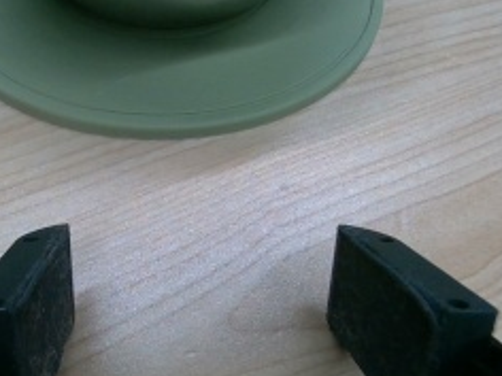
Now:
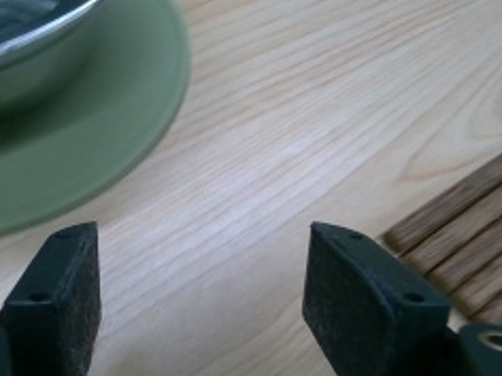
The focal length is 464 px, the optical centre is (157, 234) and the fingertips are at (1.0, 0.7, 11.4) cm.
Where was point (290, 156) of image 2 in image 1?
[494, 111]
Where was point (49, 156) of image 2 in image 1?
[237, 68]
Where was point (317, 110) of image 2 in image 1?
out of view
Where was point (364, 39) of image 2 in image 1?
out of view
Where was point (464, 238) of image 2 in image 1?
out of view
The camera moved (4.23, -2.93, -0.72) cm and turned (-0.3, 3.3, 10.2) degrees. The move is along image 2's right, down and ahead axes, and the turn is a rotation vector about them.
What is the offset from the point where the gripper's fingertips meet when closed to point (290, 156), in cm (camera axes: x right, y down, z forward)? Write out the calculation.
Match in image 1: (494, 111)
Lens distortion: small
With the camera's turn undone = (494, 111) rotated by (0.3, -3.3, -10.2) degrees = (430, 60)
Disparity in x = 430 − 290 = 140 px
Pixels from centre = 430 − 157 = 273 px
Depth = (focal length × move right − pixels from centre × move ahead) / disparity = (464 × 4.23 − 273 × (-0.72)) / 140 = (1962.72 − (-196.56)) / 140 = 2159.28 / 140 = 15.4 cm
Right of the camera = (x − centre x) × depth / focal length = (290 − 157) × 15.4 / 464 = 4.4 cm
Down from the camera = (y − centre y) × depth / focal length = (156 − 234) × 15.4 / 464 = -2.6 cm
Offset = (right, down, depth) − fingertips = (4.4, -2.6, 15.4) − (1.0, 0.7, 11.4) = (3.4, -3.3, 4.0) cm
Is that point where the fingertips would close? no
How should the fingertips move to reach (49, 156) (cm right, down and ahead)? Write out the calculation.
Match in image 1: (237, 68)
Lens distortion: small
With the camera's turn undone = (237, 68) rotated by (0.3, -3.3, -10.2) degrees = (179, 57)
Disparity in x = 179 − 49 = 130 px
Pixels from centre = 179 − 157 = 22 px
Depth = (focal length × move right − pixels from centre × move ahead) / disparity = (464 × 4.23 − 22 × (-0.72)) / 130 = (1962.72 − (-15.84)) / 130 = 1978.56 / 130 = 15.2 cm
Right of the camera = (x − centre x) × depth / focal length = (49 − 157) × 15.2 / 464 = -3.5 cm
Down from the camera = (y − centre y) × depth / focal length = (156 − 234) × 15.2 / 464 = -2.6 cm
Offset = (right, down, depth) − fingertips = (-3.5, -2.6, 15.2) − (1.0, 0.7, 11.4) = (-4.5, -3.3, 3.8) cm
Is that point where the fingertips would close? no
